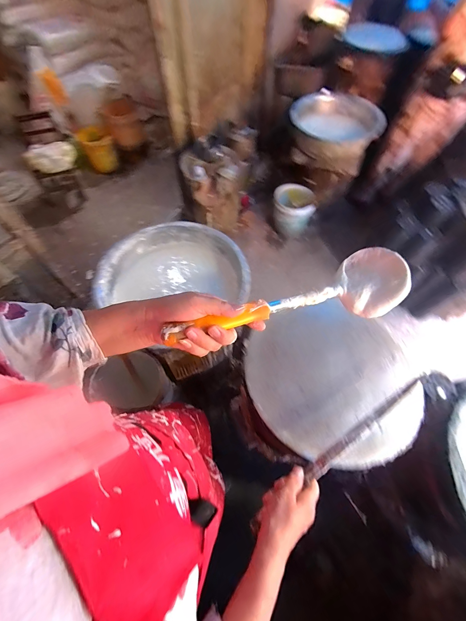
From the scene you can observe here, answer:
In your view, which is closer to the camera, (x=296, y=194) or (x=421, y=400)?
(x=421, y=400)

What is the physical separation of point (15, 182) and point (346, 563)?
10.187 feet

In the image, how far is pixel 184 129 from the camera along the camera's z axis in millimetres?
1731

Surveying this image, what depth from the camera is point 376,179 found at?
180.3cm

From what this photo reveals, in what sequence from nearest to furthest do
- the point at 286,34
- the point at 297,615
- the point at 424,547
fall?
the point at 424,547, the point at 297,615, the point at 286,34

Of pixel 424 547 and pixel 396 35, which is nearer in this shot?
pixel 424 547

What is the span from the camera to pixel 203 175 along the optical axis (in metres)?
1.519

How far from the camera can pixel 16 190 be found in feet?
6.542

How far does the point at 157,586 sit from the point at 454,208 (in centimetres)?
153.6

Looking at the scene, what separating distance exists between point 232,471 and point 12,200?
97.29 inches

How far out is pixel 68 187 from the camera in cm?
206.7

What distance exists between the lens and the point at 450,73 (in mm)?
1331

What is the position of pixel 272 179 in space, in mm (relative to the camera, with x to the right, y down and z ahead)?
(321, -1065, 2125)

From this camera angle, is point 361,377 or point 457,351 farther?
point 457,351

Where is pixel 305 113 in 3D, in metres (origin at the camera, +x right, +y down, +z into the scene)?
(0.432, -1.182, 1.560)

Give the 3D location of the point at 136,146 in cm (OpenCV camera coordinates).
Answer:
(-80.8, -137.0, 218.2)

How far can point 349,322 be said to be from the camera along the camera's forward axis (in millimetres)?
604

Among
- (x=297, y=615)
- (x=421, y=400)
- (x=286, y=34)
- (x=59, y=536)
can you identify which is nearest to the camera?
(x=59, y=536)

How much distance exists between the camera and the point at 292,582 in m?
1.089

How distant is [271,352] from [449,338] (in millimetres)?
1452

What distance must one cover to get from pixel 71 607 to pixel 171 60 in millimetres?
1948

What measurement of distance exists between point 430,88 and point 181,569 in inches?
86.65

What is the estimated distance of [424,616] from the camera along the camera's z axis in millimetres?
667
